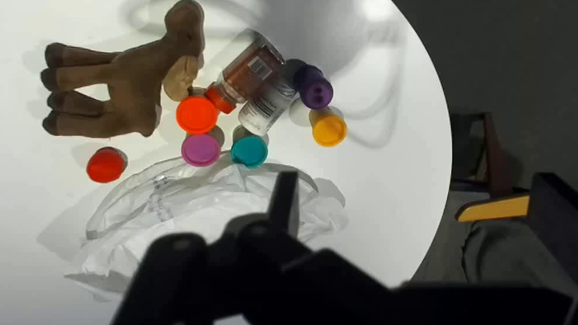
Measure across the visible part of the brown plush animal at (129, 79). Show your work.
Actual size ≈ 19.3 cm
Opposite edges: (49, 107), (203, 55)
Size in the image = √((203 - 49)² + (107 - 55)²) = 163 px
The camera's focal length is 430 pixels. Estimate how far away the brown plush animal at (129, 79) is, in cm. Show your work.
Depth = focal length × actual size / size in the image = 430 × 19.3 / 163 = 50.9 cm
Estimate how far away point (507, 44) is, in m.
1.600
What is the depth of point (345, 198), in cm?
76.2
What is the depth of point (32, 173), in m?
0.582
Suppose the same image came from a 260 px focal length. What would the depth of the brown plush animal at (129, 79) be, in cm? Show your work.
Depth = focal length × actual size / size in the image = 260 × 19.3 / 163 = 30.8 cm
